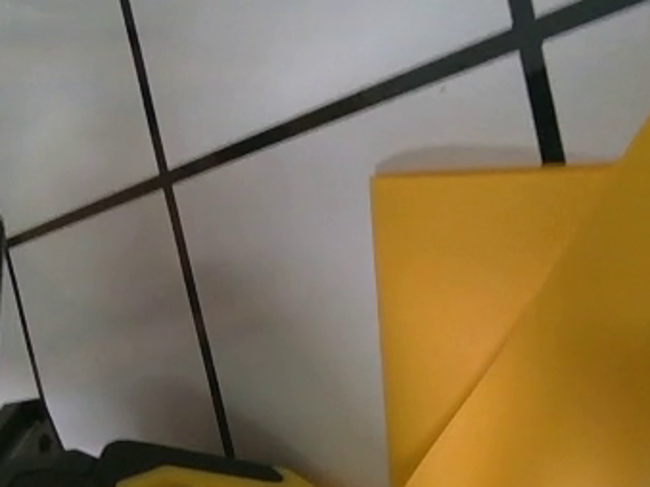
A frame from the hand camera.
what is distance of the paper plane near <583, 388> to the camera
[a] 22.6 cm [b] 5.6 cm [c] 11.3 cm [d] 45.3 cm
-> [c] 11.3 cm
Report the depth value at the spot at pixel <486, 413>.
[a] 8.0 cm [b] 3.2 cm [c] 5.0 cm [d] 12.5 cm
-> [d] 12.5 cm
Could you tell me how far apart the paper plane near <583, 388> and the spot at pixel <208, 64> really are?
[a] 6.6 cm [b] 17.2 cm [c] 10.7 cm [d] 27.7 cm
-> [c] 10.7 cm
Determine the distance from the spot at pixel <507, 192> to the spot at pixel <330, 349>.
[a] 5.4 cm [b] 2.8 cm [c] 1.5 cm
-> [a] 5.4 cm
For this photo, is the spot at pixel <407, 384> or the spot at pixel <208, 64> closer to the camera?
[a] the spot at pixel <208, 64> [b] the spot at pixel <407, 384>
-> [b] the spot at pixel <407, 384>
Depth of the spot at pixel <330, 349> from the viewer?
[a] 15.9 cm [b] 9.3 cm
-> [a] 15.9 cm
Could you estimate how far the spot at pixel <484, 369> is from the camera?
[a] 36.7 cm [b] 13.2 cm [c] 22.0 cm
-> [b] 13.2 cm
